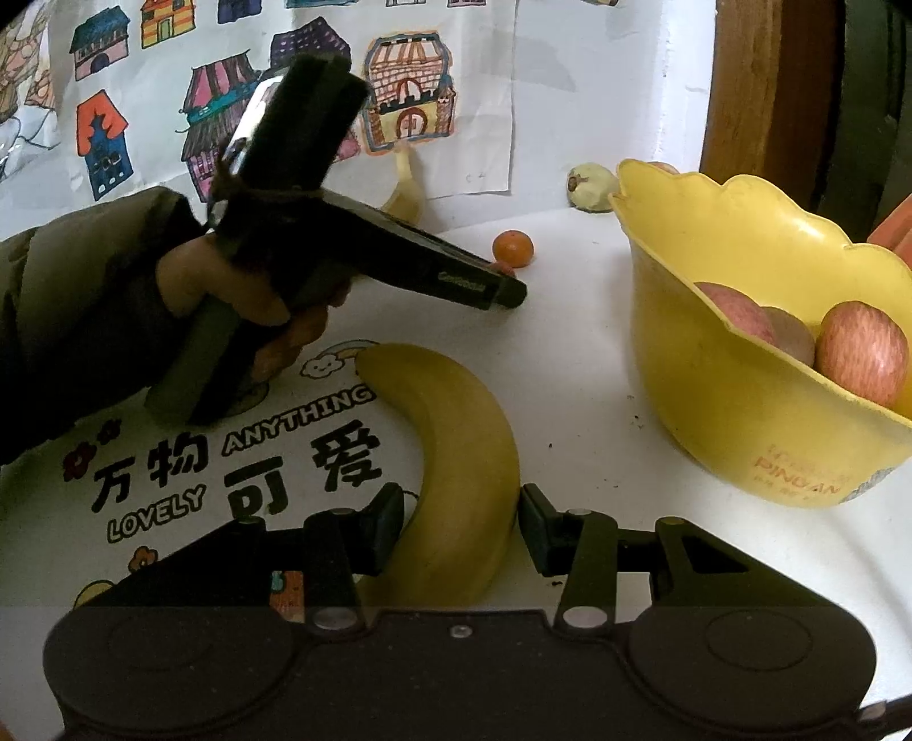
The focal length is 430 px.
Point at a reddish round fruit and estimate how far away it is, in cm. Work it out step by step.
Pixel: (514, 248)
Endpoints: (494, 240), (532, 255)
Span in the image = sqrt((532 - 494)^2 + (255 - 240)^2) = 41 px
Physical span ≈ 3.1 cm
Distance = focal length * physical span / span in the image = 430 * 3.1 / 41 = 32.5 cm
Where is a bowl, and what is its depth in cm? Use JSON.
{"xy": [774, 428], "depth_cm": 11.2}
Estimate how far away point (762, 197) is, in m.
0.201
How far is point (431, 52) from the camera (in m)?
0.256
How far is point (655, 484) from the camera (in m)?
0.176
